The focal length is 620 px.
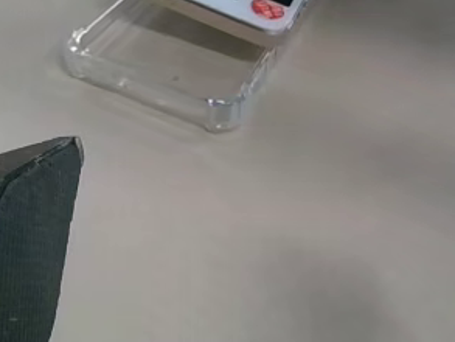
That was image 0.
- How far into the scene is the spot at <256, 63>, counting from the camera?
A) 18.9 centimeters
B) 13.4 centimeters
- A)
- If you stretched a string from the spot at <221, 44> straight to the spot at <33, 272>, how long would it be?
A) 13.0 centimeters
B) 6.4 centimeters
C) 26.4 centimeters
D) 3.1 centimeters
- A)
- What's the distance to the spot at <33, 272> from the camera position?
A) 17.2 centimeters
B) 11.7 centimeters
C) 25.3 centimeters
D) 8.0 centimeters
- D)
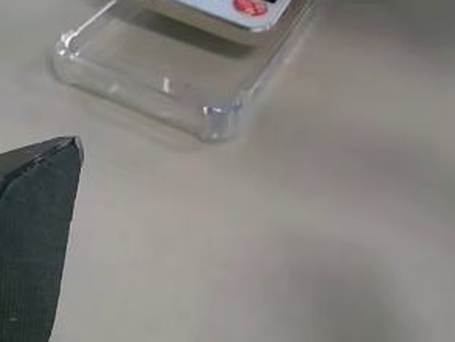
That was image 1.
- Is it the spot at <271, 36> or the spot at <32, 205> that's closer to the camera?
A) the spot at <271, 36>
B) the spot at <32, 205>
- B)
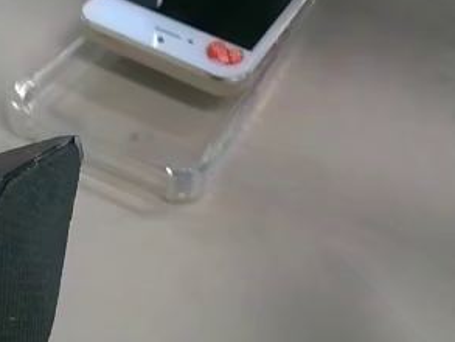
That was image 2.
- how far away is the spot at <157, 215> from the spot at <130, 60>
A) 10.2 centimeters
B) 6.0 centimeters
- B)
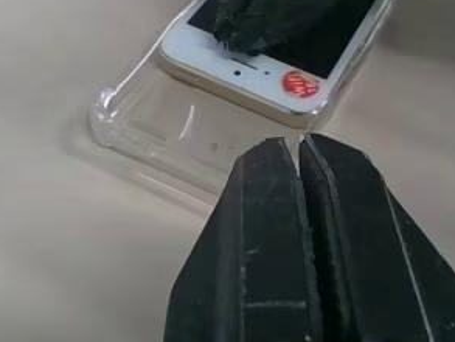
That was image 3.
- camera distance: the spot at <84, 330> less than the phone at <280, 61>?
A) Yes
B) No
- A)
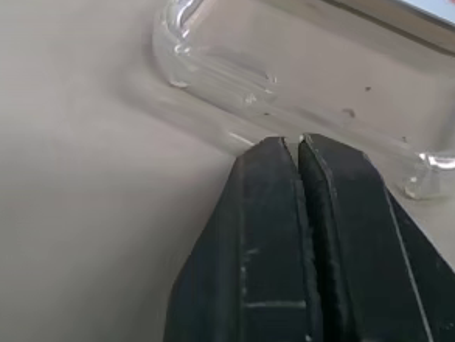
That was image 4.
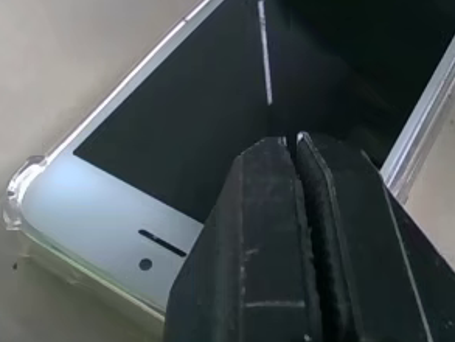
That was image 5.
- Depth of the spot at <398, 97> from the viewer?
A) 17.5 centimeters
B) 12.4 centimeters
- B)
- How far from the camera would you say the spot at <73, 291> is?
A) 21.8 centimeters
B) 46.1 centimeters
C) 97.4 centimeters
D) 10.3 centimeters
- D)
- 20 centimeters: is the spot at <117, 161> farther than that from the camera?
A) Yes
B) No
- B)
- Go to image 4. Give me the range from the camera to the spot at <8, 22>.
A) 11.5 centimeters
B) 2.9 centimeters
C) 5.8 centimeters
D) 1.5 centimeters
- A)
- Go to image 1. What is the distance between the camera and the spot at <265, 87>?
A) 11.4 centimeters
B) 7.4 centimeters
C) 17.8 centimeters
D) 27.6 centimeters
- C)
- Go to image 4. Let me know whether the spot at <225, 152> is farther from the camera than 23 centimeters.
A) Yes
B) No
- B)
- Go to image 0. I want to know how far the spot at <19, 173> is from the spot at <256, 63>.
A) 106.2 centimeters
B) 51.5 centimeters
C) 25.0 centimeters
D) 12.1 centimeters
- D)
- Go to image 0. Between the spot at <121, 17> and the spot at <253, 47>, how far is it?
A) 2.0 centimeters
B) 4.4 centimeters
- B)
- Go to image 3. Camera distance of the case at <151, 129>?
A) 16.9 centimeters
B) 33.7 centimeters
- A)
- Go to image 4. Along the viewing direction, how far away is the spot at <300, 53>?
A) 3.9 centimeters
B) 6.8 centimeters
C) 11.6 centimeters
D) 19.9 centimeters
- C)
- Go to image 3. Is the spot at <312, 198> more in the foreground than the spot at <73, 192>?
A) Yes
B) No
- A)
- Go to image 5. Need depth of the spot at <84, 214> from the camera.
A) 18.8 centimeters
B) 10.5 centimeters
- B)
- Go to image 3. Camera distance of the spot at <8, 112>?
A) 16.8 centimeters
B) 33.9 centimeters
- A)
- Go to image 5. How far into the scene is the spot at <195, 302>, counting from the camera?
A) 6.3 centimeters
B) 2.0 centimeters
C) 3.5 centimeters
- A)
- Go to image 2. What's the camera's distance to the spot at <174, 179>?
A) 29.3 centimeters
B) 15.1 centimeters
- B)
